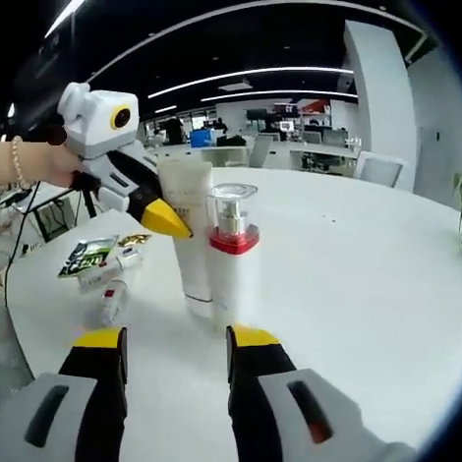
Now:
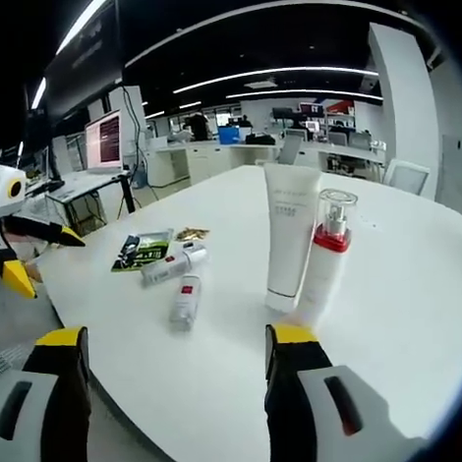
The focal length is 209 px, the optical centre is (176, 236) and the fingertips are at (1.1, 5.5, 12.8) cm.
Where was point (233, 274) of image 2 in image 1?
[162, 279]
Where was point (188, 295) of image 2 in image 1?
[110, 298]
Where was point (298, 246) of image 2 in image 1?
[200, 248]
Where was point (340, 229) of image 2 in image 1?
[237, 227]
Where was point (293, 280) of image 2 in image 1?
[205, 284]
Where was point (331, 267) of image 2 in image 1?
[232, 270]
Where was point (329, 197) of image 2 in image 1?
[219, 192]
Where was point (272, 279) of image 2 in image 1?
[186, 283]
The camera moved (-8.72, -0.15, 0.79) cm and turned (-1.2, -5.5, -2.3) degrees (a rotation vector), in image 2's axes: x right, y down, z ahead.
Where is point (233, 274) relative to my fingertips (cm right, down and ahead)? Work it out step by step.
Same point in image 1: (162, 279)
Lens distortion: small
With the camera's turn undone = (162, 279) rotated by (1.2, 5.5, 2.3) degrees = (180, 274)
Disparity in x = 180 - 233 = -53 px
Pixels from centre = 180 - 176 = 4 px
Depth = (focal length · move right - pixels from centre · move ahead) / disparity = (209 · (-8.72) - 4 · 0.79) / (-53) = (-1822.48 - 3.16) / (-53) = -1825.64 / (-53) = 34.4 cm
Right of the camera ≈ 9.7 cm
Down from the camera ≈ 6.5 cm
Offset = (right, down, depth) - fingertips = (9.7, 6.5, 34.4) - (1.1, 5.5, 12.8) = (8.6, 1.0, 21.6) cm
Between the fingers? no
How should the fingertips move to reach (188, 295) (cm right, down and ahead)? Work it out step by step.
Same point in image 1: (110, 298)
Lens distortion: too large to triangulate
Depth ≈ 27.3 cm
Right of the camera ≈ 1.6 cm
Down from the camera ≈ 7.9 cm
Offset = (right, down, depth) - fingertips = (1.6, 7.9, 27.3) - (1.1, 5.5, 12.8) = (0.5, 2.4, 14.5) cm
Between the fingers? no
